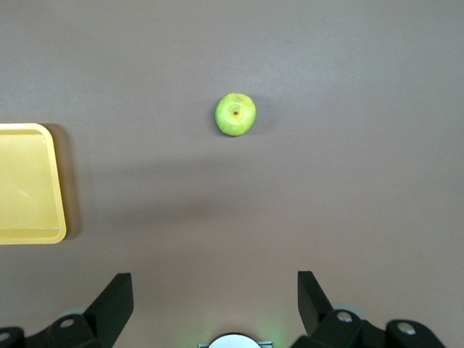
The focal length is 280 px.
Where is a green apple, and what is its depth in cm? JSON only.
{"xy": [235, 110], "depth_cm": 51.6}
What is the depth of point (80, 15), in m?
0.547
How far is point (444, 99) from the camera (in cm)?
56.3
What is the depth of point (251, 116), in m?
0.519
